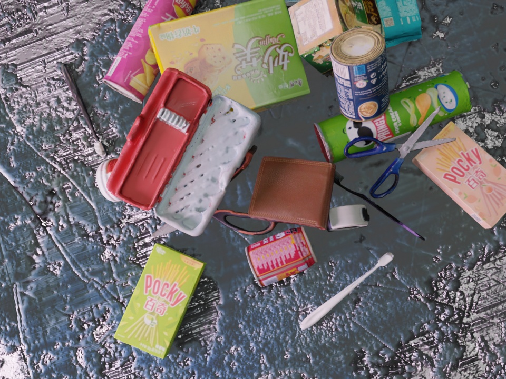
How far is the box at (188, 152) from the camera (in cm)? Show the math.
Edge pixels: (242, 105), (154, 236)
Real span across the view ≈ 22.5 cm
Span in pixels = √((242 − 154)² + (236 − 105)²) = 158 px
Focal length ≈ 480 px
Distance = focal length × real span / span in pixels = 480 × 22.5 / 158 = 68.4 cm
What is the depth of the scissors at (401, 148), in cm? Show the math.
Edge pixels: (369, 193), (454, 138)
Real span across the view ≈ 15.1 cm
Span in pixels = √((454 − 369)² + (193 − 138)²) = 101 px
Distance = focal length × real span / span in pixels = 480 × 15.1 / 101 = 71.8 cm
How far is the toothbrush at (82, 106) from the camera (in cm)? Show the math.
Edge pixels: (63, 63), (103, 157)
Real span across the view ≈ 17.0 cm
Span in pixels = √((103 − 63)² + (157 − 63)²) = 102 px
Distance = focal length × real span / span in pixels = 480 × 17.0 / 102 = 80.0 cm
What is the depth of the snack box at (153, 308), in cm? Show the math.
Edge pixels: (180, 252), (138, 348)
Real span across the view ≈ 16.3 cm
Span in pixels = √((180 − 138)² + (348 − 252)²) = 105 px
Distance = focal length × real span / span in pixels = 480 × 16.3 / 105 = 74.5 cm
